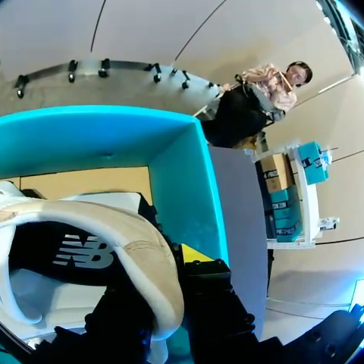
Guess how far the teal cardboard shoebox at [184, 182] is from the lens. Give it in centimetres. A rough figure will do.
16 cm

Give the 3D distance separating the white-and-beige laced sneaker at [107, 227] and the teal cardboard shoebox at [184, 182]. Give it in centimetres. A rough figure will do.
11 cm

Estimate how far from the lens the white-and-beige laced sneaker at [107, 227] is. Give it in centimetres. A rough figure will do.
7 cm

What's the z-distance of the point at [225, 192] from the camera, in centimetres? A rough figure will do.
34 cm

In this image, which is closer: the point at [40, 153] or the point at [260, 143]?
the point at [40, 153]

Need the farther of the point at [147, 306] and the point at [151, 127] from the camera.
the point at [151, 127]

Let me know the depth of the point at [176, 102]. Give it in centimetres. A rough figure will do.
141 cm

Guess how far the point at [264, 204] is from the lens. Give it in centimetres. A rough figure will do.
123 cm

